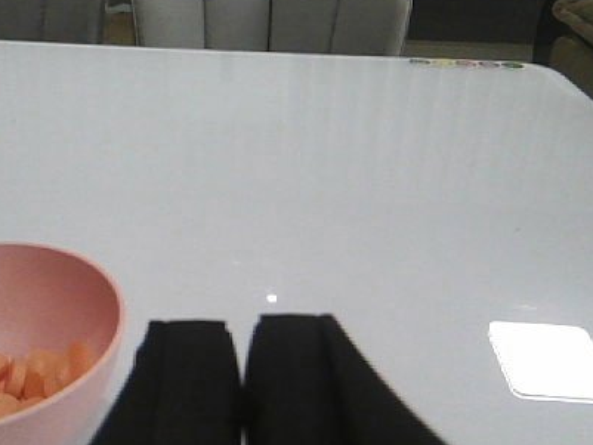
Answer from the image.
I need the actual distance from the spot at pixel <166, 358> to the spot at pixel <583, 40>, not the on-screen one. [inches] 62.7 inches
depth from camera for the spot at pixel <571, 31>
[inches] 62.4 inches
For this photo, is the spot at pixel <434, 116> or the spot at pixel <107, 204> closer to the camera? The spot at pixel <107, 204>
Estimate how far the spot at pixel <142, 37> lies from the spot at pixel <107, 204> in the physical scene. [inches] 28.9 inches
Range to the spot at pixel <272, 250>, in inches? 19.6 inches
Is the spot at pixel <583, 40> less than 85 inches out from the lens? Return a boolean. True
